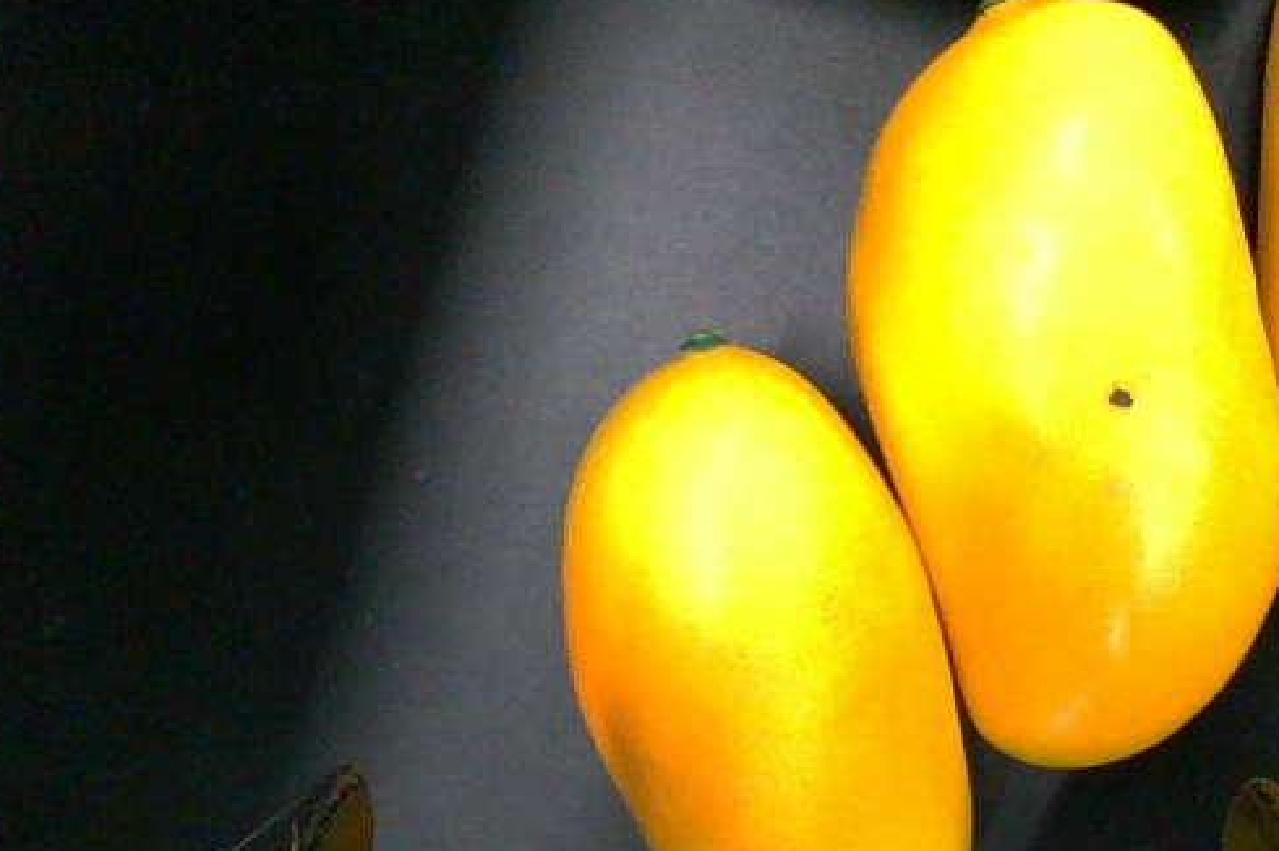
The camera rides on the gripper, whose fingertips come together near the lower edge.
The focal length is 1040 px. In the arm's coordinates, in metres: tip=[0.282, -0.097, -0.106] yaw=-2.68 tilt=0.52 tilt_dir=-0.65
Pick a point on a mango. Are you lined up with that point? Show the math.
Mango: at (766, 669)
Where the gripper would land: (852, 720)
Gap right in the picture ≈ -0.012 m
Gap up in the picture ≈ 0.007 m
Picture right, in the arm's axes = (cos(yaw), sin(yaw)) = (cos(-2.68), sin(-2.68)) = (-0.895, -0.445)
Picture up, in the arm's axes = (-sin(yaw), cos(yaw)) = (0.445, -0.895)
Move = gap right × picture right + gap up × picture up = -0.012 × (-0.895, -0.445) + 0.007 × (0.445, -0.895) = (0.014, -0.001) m
New position = tip + move = (0.282, -0.097) + (0.014, -0.001) = (0.296, -0.098) m
Distance to move = √(0.014² + (-0.001)²) = 0.014 m
Lined up (within 0.02 m)? 0.014 < 0.02, so yes
